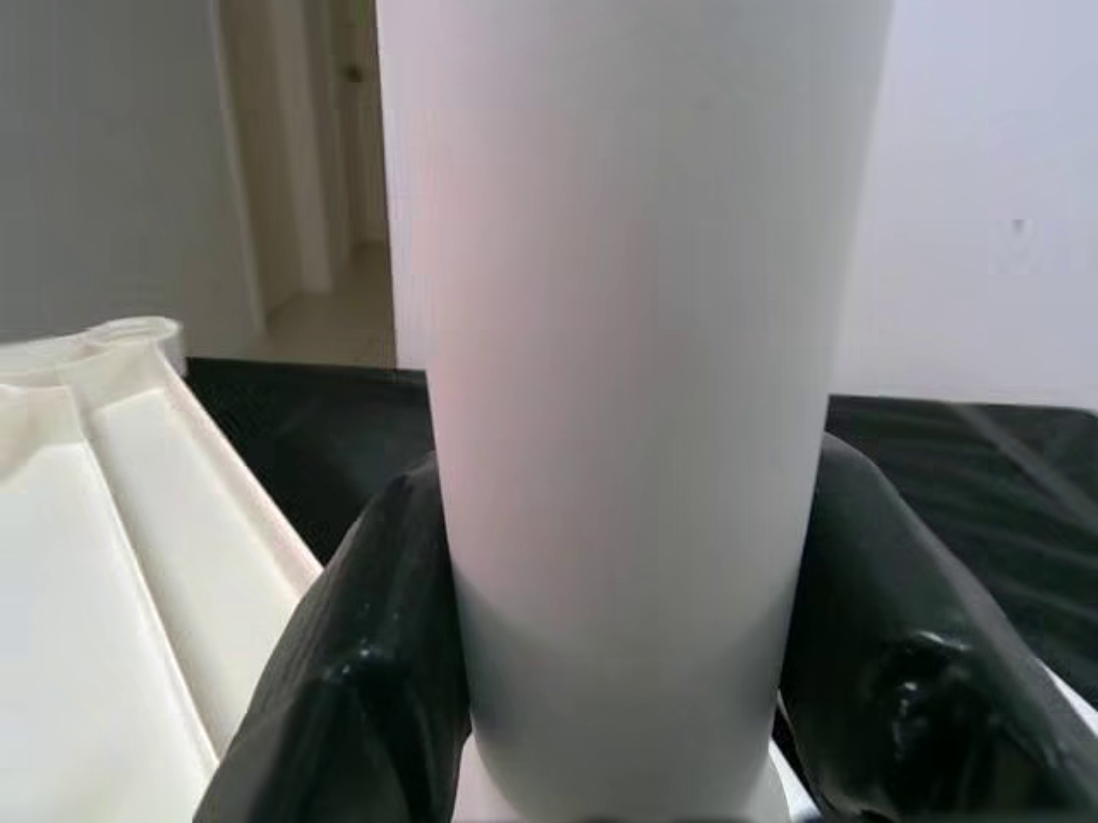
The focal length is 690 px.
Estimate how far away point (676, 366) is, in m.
0.053
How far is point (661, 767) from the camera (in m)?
0.066
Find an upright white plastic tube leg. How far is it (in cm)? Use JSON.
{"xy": [627, 345], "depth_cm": 5.3}
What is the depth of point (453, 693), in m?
0.066
